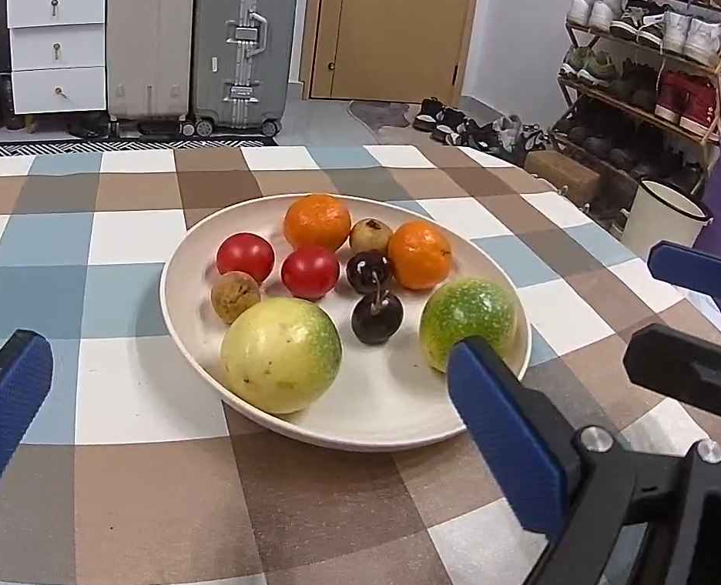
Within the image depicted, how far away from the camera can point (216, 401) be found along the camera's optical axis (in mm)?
223

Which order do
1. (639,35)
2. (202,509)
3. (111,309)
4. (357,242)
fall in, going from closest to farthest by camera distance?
1. (202,509)
2. (111,309)
3. (357,242)
4. (639,35)

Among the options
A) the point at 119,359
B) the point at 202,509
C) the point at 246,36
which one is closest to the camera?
the point at 202,509

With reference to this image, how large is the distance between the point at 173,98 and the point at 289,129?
1.853 feet

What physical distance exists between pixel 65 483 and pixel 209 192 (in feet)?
0.907

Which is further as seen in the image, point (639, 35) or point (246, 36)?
point (246, 36)

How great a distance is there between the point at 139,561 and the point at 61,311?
0.157 metres

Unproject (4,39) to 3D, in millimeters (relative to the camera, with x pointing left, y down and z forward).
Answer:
(1378, -966, 1273)

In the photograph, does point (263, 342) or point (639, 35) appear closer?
point (263, 342)

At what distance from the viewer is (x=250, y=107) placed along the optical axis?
6.322 feet

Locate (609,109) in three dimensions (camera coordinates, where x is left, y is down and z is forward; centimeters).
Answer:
(-106.3, -66.3, 165.1)

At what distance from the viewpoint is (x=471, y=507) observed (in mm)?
209

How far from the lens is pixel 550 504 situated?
7.2 cm

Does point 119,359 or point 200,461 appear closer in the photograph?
point 200,461

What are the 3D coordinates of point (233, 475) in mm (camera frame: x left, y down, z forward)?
(51, 82, 193)

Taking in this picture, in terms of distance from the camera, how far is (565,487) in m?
0.070

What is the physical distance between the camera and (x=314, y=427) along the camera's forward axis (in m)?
0.224

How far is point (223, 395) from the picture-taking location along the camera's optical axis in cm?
19.1

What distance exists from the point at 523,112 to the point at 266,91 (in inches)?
58.34

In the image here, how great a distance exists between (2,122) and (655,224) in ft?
8.013

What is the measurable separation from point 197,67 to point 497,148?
1378 mm

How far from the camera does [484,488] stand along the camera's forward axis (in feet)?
0.722

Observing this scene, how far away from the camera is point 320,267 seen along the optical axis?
10.94 inches
